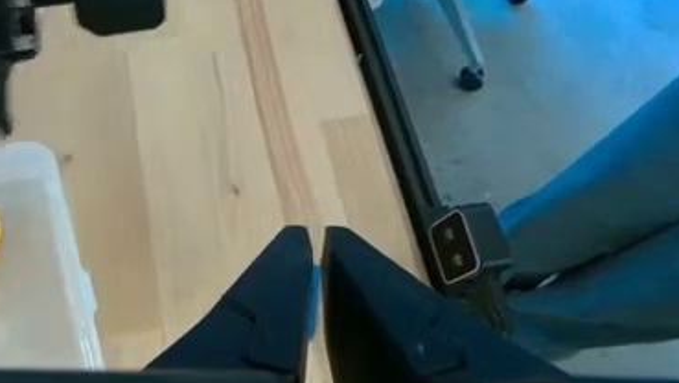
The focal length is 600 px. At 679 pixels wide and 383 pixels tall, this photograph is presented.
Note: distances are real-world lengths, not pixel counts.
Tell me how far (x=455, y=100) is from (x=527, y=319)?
0.578m

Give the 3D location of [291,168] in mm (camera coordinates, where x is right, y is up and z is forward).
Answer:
(-37, 17, 446)

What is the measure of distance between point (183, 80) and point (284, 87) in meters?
0.081

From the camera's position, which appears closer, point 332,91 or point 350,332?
point 350,332

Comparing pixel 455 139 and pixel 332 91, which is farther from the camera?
pixel 455 139

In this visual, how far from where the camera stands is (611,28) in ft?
5.820

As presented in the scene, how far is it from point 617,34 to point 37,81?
1.729m

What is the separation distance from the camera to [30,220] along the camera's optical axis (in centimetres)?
36.5

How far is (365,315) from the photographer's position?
7.5cm

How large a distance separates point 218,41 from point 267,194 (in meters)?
0.140

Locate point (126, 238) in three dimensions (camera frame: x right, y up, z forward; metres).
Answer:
(-0.143, -0.032, 0.387)

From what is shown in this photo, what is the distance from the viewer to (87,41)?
43.9 centimetres

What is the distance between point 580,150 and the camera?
1543mm

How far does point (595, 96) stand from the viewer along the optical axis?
1637 mm

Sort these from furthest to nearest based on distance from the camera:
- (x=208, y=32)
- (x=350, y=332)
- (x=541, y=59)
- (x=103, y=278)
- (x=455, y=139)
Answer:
(x=541, y=59)
(x=455, y=139)
(x=208, y=32)
(x=103, y=278)
(x=350, y=332)

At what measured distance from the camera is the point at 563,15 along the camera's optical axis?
5.731 feet

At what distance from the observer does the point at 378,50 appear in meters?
0.513

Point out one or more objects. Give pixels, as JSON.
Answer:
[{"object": "clear box", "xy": [45, 273]}]
